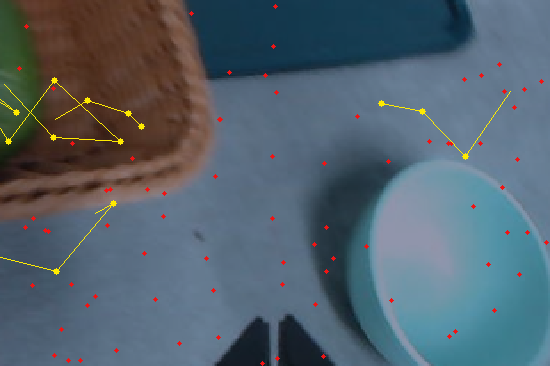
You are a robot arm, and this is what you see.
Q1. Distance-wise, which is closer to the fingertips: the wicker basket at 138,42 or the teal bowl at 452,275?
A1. wicker basket

